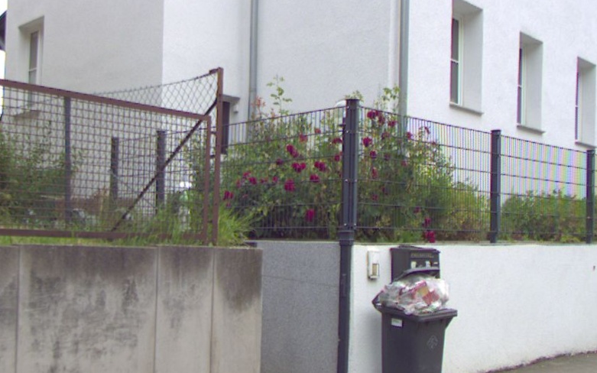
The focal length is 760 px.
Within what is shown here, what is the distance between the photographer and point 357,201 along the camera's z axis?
7.84m

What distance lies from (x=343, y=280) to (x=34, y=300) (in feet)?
9.88

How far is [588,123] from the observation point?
45.1 feet

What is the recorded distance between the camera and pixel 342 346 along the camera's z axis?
6.31 meters

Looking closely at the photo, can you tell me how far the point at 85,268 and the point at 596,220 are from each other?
8847 mm

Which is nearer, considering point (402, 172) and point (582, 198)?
point (402, 172)

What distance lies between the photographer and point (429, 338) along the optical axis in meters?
6.11

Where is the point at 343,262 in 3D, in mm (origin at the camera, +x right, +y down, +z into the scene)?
(355, 614, 6417)

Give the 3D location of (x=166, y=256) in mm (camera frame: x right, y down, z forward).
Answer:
(-848, 427, 4763)

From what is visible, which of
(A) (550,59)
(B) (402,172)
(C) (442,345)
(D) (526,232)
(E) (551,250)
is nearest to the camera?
(C) (442,345)

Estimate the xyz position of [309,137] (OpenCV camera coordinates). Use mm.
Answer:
(84, -467, 7889)

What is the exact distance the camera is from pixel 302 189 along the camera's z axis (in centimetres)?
767

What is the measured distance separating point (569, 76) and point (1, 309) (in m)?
10.7

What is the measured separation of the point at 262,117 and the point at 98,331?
4.71 m

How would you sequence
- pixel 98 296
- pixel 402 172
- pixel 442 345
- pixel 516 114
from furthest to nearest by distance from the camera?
pixel 516 114
pixel 402 172
pixel 442 345
pixel 98 296

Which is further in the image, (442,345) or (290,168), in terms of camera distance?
(290,168)

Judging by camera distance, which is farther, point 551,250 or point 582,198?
point 582,198

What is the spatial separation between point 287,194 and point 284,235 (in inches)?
30.2

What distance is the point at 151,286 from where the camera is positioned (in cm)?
464

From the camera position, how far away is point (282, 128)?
27.8ft

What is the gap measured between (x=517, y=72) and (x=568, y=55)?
5.91ft

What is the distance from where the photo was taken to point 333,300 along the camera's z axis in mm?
6448

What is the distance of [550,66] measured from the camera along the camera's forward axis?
39.9ft
